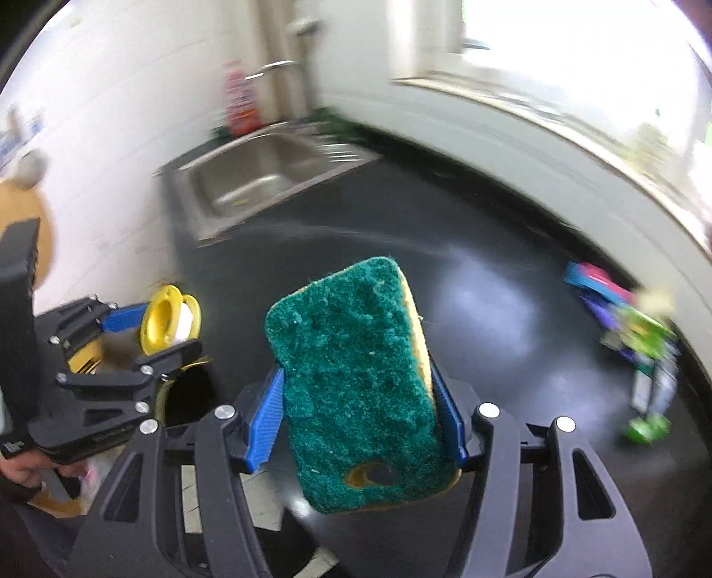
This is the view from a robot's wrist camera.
What depth would a depth sensor at the camera report for point (358, 457)? -> 8.6 centimeters
From the viewpoint of this shot, is the steel sink at pixel (249, 182) under 38 centimeters away? (yes/no) -> No
What's the depth to the red bottle at pixel (240, 102)? -> 67.4 centimeters
What's the range from the camera to point (209, 287)? -> 34.7 centimeters
which one closer to camera, point (299, 399) or point (483, 122)? -> Point (299, 399)
